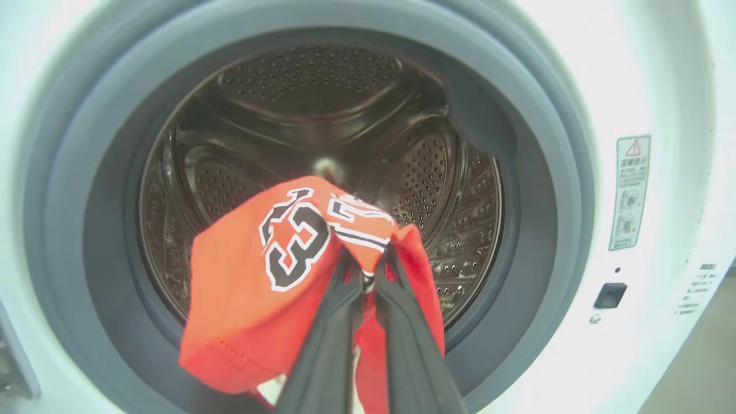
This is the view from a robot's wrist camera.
Input: If you measured straight from the point at [596, 228] to the point at [455, 342] with a ruler, what would you get in meters? Use a full sentence.
Output: The point at [596, 228] and the point at [455, 342] are 0.149 meters apart.
Input: What is the distance between the camera and the point at [646, 286] in meters? Use a full sentence.
Output: The point at [646, 286] appears at a camera distance of 0.179 meters.
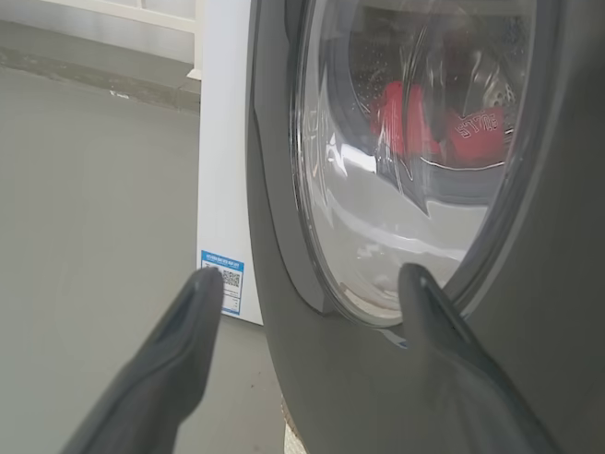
Input: If you measured straight from the point at [183, 99] to the low grey kerb at [41, 58] with a ruler, what would you get in meters? Use a full sentence.
Output: The point at [183, 99] and the low grey kerb at [41, 58] are 0.416 meters apart.
Input: What is the distance between the camera and the low grey kerb at [41, 58] in meters? Use a full sentence.
Output: The low grey kerb at [41, 58] appears at a camera distance of 1.274 meters.
